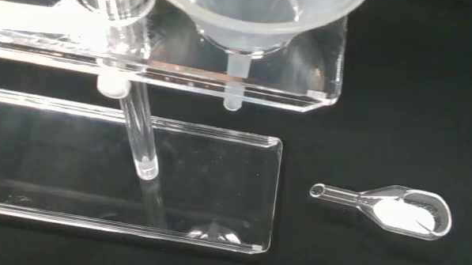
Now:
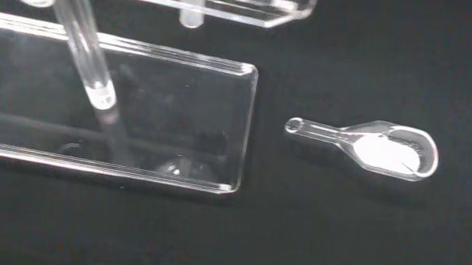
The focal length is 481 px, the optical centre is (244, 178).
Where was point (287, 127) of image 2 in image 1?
[311, 192]
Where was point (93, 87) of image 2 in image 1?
[141, 161]
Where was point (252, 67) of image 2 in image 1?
[277, 140]
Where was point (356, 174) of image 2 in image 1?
[376, 233]
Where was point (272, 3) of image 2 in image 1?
[307, 94]
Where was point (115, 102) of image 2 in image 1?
[157, 173]
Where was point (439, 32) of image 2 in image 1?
[444, 105]
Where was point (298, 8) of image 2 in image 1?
[327, 97]
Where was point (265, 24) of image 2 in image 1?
[300, 109]
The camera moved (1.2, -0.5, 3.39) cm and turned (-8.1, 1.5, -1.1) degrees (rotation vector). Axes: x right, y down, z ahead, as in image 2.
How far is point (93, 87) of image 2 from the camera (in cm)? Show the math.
Match in image 1: (141, 161)
Lens distortion: small
With the camera's turn undone = (141, 161) rotated by (8.1, -1.5, 1.1) degrees = (127, 90)
Disparity in x = 127 − 93 = 34 px
Pixels from centre = 127 − 244 = -117 px
Depth = (focal length × move right − pixels from centre × move ahead) / disparity = (481 × 1.2 − (-117) × 3.39) / 34 = (577.2 − (-396.63)) / 34 = 973.83 / 34 = 28.6 cm
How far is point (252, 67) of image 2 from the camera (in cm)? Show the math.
Match in image 1: (277, 140)
Lens distortion: small
With the camera's turn undone = (277, 140) rotated by (8.1, -1.5, 1.1) degrees = (266, 71)
Disparity in x = 266 − 252 = 14 px
Pixels from centre = 266 − 244 = 22 px
Depth = (focal length × move right − pixels from centre × move ahead) / disparity = (481 × 1.2 − 22 × 3.39) / 14 = (577.2 − 74.58) / 14 = 502.62 / 14 = 35.9 cm
